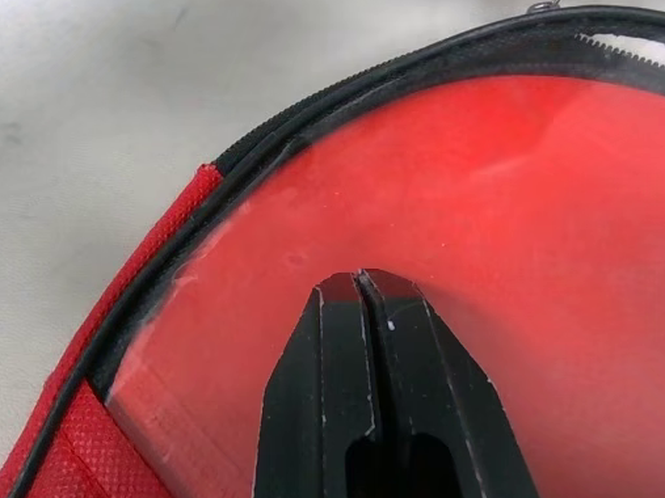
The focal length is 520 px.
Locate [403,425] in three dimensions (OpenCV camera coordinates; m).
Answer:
(0.009, 0.022, 0.064)

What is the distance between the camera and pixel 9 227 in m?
0.123

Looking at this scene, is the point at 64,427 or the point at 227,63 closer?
the point at 64,427

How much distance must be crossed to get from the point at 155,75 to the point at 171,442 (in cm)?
10.5

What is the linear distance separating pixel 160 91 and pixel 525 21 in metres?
0.098

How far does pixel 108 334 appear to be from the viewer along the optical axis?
9.9cm

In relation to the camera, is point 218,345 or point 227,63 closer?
point 218,345

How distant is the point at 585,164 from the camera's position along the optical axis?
0.390ft

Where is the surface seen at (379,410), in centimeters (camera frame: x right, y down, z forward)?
(0.6, 2.2, 7.0)

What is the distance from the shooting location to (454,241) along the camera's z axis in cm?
11.2

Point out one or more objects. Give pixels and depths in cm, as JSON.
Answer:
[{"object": "black zip edging", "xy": [405, 60], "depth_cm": 12.3}]

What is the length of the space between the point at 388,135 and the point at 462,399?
69mm

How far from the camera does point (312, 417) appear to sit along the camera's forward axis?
6.4cm

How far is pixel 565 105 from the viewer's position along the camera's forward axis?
124mm

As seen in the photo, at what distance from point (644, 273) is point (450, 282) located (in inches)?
1.55

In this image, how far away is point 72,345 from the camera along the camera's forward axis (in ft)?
0.318

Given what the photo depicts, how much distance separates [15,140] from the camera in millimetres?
134
